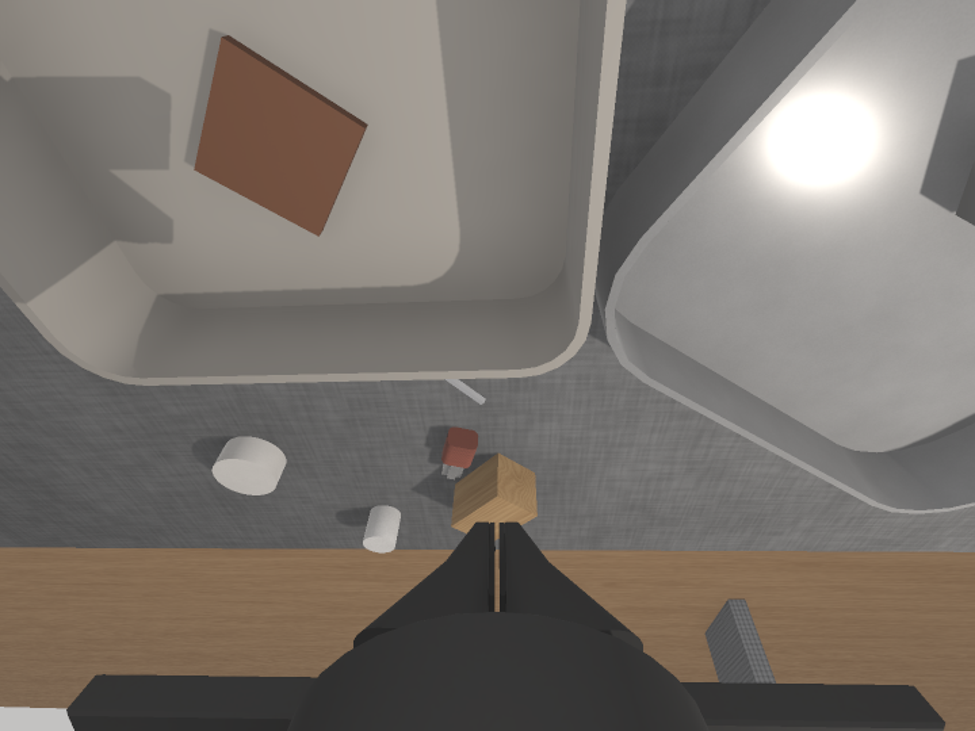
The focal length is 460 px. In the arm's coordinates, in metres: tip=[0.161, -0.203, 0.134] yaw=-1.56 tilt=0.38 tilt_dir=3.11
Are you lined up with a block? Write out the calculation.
Block: pixel (494, 496)
Spot straight below the gripper: (501, 282)
Offset right in the picture ≈ -0.003 m
Offset up in the picture ≈ -0.122 m
Picture right, in the arm's axes = (cos(yaw), sin(yaw)) = (cos(-1.56), sin(-1.56)) = (0.011, -1.000)
Picture up, in the arm's axes = (-sin(yaw), cos(yaw)) = (1.000, 0.011)
Move = offset right × picture right + offset up × picture up = -0.003 × (0.011, -1.000) + (-0.122) × (1.000, 0.011) = (-0.122, 0.002) m
Goal = tip + move = (0.161, -0.203) + (-0.122, 0.002) = (0.039, -0.201) m
Length of the move = √((-0.122)² + 0.002²) = 0.122 m
Lined up (within 0.02 m)? 0.122 ≥ 0.02, so no
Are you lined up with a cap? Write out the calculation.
Cap: pixel (249, 466)
Spot straight below the gripper: (501, 282)
Offset right in the picture ≈ -0.147 m
Offset up in the picture ≈ -0.114 m
Picture right, in the arm's axes = (cos(yaw), sin(yaw)) = (cos(-1.56), sin(-1.56)) = (0.011, -1.000)
Picture up, in the arm's axes = (-sin(yaw), cos(yaw)) = (1.000, 0.011)
Move = offset right × picture right + offset up × picture up = -0.147 × (0.011, -1.000) + (-0.114) × (1.000, 0.011) = (-0.116, 0.146) m
Goal = tip + move = (0.161, -0.203) + (-0.116, 0.146) = (0.045, -0.057) m
Length of the move = √((-0.116)² + 0.146²) = 0.186 m
Lined up (within 0.02 m)? 0.186 ≥ 0.02, so no
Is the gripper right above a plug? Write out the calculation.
Plug: pixel (458, 451)
Spot straight below the gripper: (501, 282)
Offset right in the picture ≈ -0.024 m
Offset up in the picture ≈ -0.102 m
Picture right, in the arm's axes = (cos(yaw), sin(yaw)) = (cos(-1.56), sin(-1.56)) = (0.011, -1.000)
Picture up, in the arm's axes = (-sin(yaw), cos(yaw)) = (1.000, 0.011)
Move = offset right × picture right + offset up × picture up = -0.024 × (0.011, -1.000) + (-0.102) × (1.000, 0.011) = (-0.102, 0.023) m
Goal = tip + move = (0.161, -0.203) + (-0.102, 0.023) = (0.059, -0.180) m
Length of the move = √((-0.102)² + 0.023²) = 0.105 m
Lined up (within 0.02 m)? 0.105 ≥ 0.02, so no
